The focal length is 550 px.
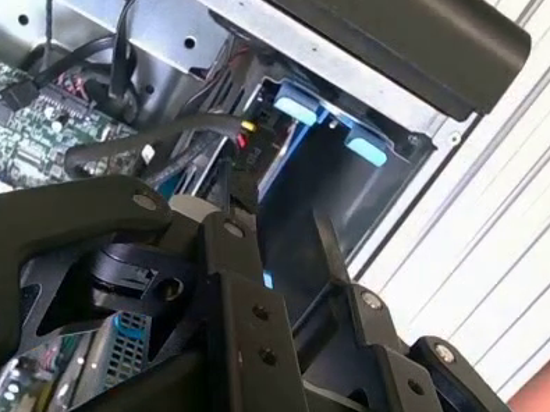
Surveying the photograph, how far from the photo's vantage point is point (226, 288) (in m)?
0.091

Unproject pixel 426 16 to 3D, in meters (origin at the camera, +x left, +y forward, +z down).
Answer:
(-0.050, 0.187, -0.062)

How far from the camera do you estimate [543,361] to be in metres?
0.477

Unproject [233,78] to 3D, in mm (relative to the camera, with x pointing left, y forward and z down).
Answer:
(19, 253, -58)

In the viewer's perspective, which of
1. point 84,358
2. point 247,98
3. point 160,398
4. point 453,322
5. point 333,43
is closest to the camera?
point 160,398

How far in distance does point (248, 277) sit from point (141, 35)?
0.179m

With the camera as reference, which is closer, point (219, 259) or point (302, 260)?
point (219, 259)

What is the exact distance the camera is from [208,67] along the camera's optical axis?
25.5 centimetres

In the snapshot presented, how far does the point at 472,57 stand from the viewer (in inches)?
7.59

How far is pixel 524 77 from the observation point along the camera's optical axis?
0.373 meters

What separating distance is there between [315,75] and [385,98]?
29 millimetres

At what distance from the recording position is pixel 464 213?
0.410 meters

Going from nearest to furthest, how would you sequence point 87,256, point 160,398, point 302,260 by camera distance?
point 160,398 < point 87,256 < point 302,260

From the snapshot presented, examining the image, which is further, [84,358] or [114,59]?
[84,358]

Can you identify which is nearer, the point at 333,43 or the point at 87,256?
the point at 87,256

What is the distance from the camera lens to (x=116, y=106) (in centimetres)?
34.2

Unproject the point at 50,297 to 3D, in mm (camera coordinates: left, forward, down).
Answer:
(37, 89, 15)

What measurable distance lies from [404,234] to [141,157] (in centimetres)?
20.0

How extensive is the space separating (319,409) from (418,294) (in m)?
0.368

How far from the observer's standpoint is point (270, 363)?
0.082 metres

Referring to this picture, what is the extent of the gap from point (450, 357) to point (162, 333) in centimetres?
5.9

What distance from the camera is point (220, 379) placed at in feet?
0.248

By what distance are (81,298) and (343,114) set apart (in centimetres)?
14.2
